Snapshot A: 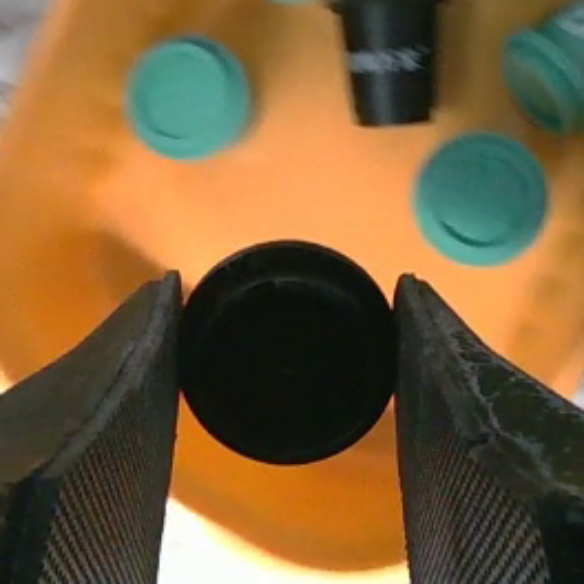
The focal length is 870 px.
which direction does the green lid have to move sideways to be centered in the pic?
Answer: Left.
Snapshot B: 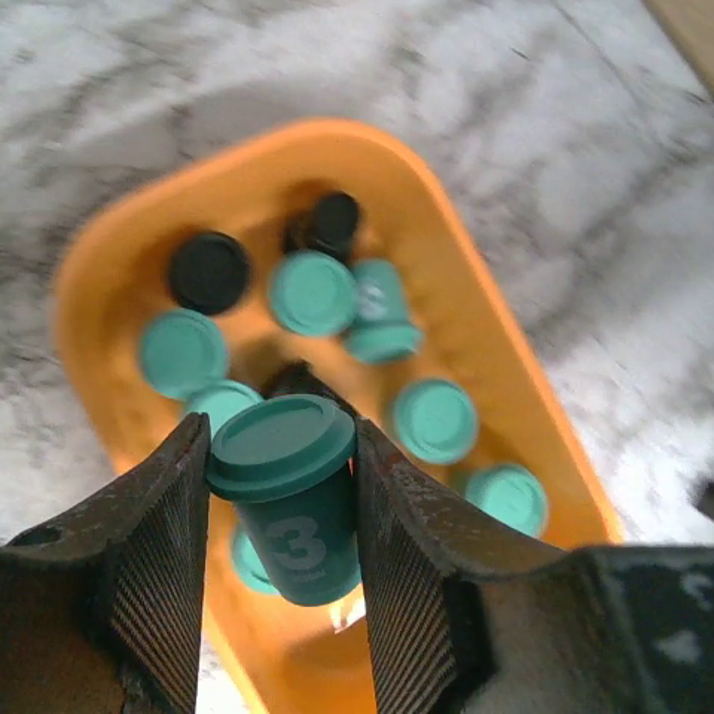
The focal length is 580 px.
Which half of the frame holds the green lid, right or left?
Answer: Left.
